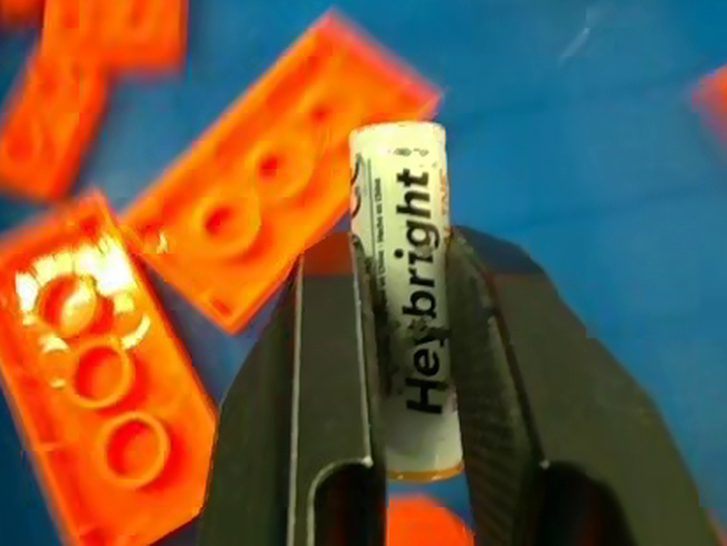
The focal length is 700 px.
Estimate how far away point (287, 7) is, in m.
0.179
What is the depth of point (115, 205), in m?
0.159
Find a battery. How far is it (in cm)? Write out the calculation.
Pixel: (409, 284)
Edge pixels: (395, 124), (413, 477)
Apparent span = sqrt((413 - 395)^2 + (477 - 124)^2) = 353 px
Real span ≈ 4.8 cm
Depth = focal length * real span / apparent span = 700 * 4.8 / 353 = 9.5 cm
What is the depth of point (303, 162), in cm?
15.6
